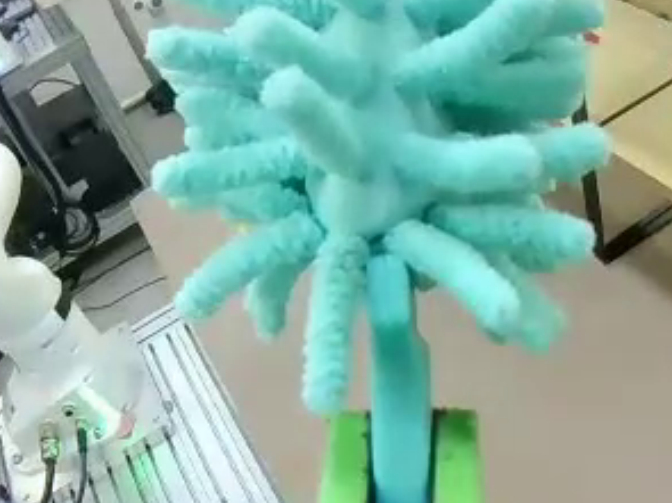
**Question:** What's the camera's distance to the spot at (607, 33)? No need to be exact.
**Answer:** Approximately 84cm.

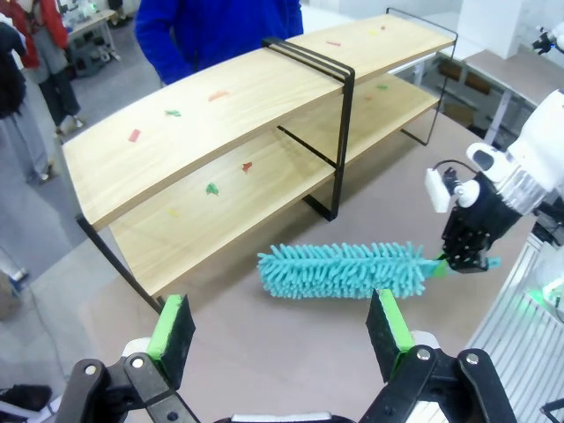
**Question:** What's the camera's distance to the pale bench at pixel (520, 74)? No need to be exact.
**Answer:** Approximately 142cm.

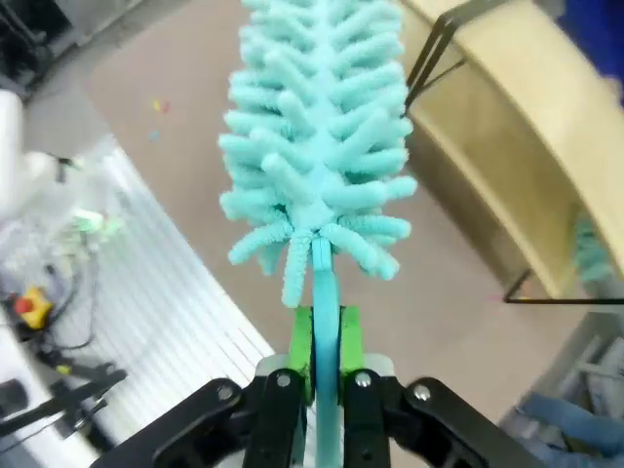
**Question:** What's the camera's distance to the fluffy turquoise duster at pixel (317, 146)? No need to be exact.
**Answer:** Approximately 11cm.

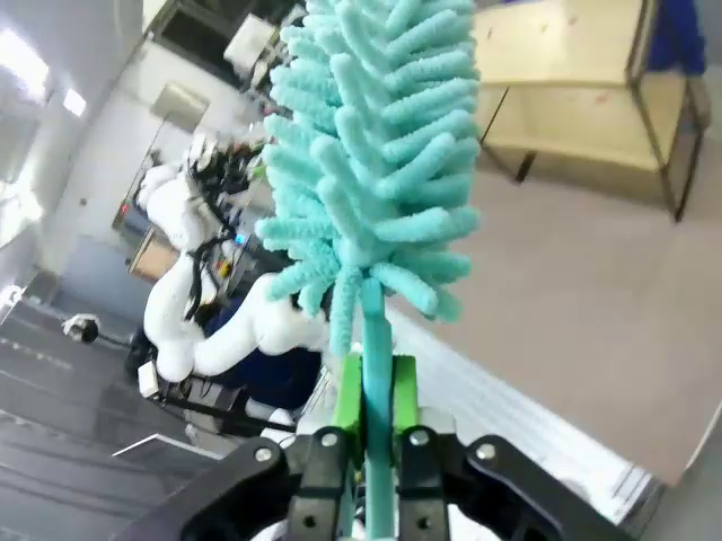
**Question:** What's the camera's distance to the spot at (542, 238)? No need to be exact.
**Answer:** Approximately 79cm.

